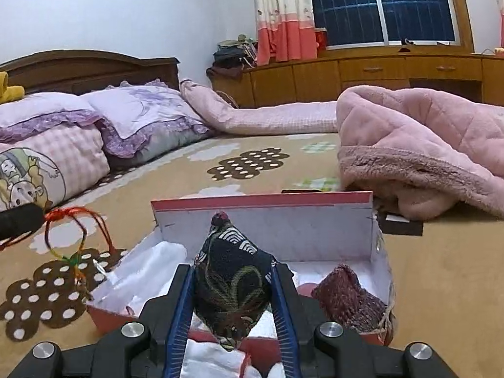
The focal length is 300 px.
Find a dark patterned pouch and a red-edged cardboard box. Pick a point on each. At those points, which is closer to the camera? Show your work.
Dark patterned pouch: at (232, 283), depth ≈ 10.8 cm
Red-edged cardboard box: at (264, 205), depth ≈ 34.1 cm
Comparison: 10.8 < 34.1
Closer: dark patterned pouch
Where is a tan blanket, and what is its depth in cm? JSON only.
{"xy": [479, 283], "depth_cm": 22.7}
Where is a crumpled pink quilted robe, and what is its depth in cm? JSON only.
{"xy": [445, 156], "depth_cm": 35.8}
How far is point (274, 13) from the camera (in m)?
2.30
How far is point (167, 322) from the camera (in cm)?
8.3
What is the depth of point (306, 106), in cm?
140.7
